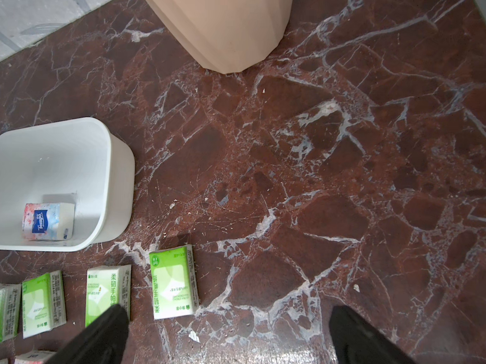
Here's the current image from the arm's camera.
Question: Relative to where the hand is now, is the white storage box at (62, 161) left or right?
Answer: left

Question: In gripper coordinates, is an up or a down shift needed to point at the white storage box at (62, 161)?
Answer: down

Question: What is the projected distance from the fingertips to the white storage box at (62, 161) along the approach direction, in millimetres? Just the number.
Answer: 288

